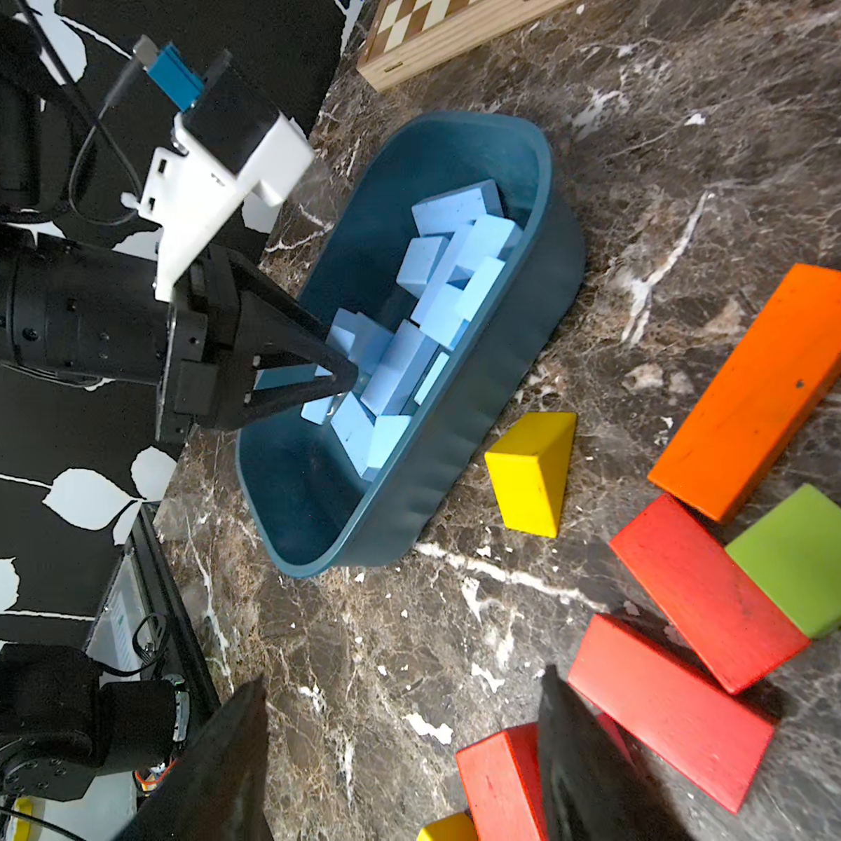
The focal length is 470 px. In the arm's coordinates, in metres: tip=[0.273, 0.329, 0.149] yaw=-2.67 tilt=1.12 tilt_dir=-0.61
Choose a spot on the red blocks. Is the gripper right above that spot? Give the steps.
Red blocks: pixel (674, 706)
Going straight down, the gripper lands at: (623, 693)
Offset right in the picture ≈ 0.017 m
Offset up in the picture ≈ -0.003 m
Picture right, in the arm's axes = (cos(yaw), sin(yaw)) = (cos(-2.67), sin(-2.67)) = (-0.891, -0.454)
Picture up, in the arm's axes = (-sin(yaw), cos(yaw)) = (0.454, -0.891)
Move = offset right × picture right + offset up × picture up = 0.017 × (-0.891, -0.454) + (-0.003) × (0.454, -0.891) = (-0.017, -0.005) m
Goal = tip + move = (0.273, 0.329) + (-0.017, -0.005) = (0.256, 0.324) m
Distance to move = √((-0.017)² + (-0.005)²) = 0.018 m
Lined up (within 0.02 m)? 0.018 < 0.02, so yes
